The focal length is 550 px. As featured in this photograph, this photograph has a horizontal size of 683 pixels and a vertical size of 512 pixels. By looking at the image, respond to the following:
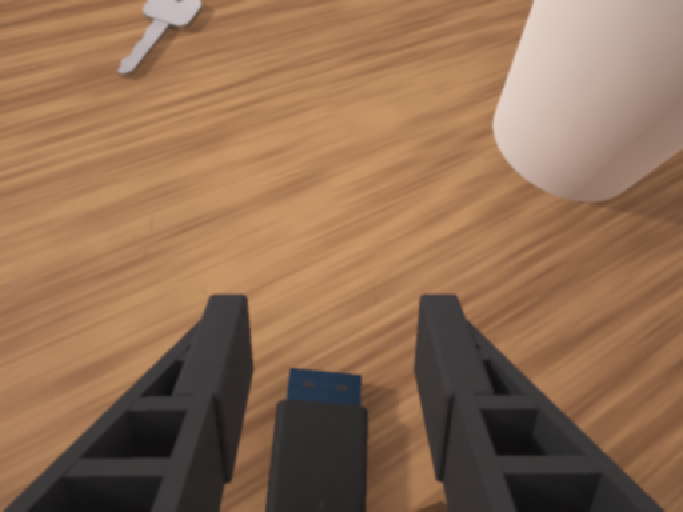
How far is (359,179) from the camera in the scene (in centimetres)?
19.7

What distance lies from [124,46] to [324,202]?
0.103m

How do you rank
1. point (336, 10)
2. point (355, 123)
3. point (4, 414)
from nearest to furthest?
point (4, 414) < point (355, 123) < point (336, 10)

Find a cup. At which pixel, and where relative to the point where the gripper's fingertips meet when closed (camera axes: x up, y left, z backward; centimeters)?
[594,95], offset (6.5, -7.8, -4.7)

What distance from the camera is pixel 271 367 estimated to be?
0.157 metres

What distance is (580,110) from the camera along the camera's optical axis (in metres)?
0.172

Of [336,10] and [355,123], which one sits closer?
[355,123]

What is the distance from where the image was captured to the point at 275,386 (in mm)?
155

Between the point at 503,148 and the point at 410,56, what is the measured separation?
0.197 ft

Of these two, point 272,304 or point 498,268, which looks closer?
point 272,304

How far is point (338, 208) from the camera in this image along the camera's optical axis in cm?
18.9

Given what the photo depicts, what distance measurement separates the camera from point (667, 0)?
13.4 centimetres

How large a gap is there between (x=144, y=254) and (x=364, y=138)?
9.1 cm

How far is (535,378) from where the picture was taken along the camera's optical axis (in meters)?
0.169

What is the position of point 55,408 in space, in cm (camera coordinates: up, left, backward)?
(-4.0, 7.5, -14.2)

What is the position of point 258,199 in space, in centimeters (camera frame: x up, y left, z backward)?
(1.9, 2.8, -18.6)

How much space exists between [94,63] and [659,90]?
0.191 meters

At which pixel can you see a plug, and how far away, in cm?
(319, 446), 14.1 cm

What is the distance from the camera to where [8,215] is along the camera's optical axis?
168mm

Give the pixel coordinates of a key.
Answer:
(160, 22)
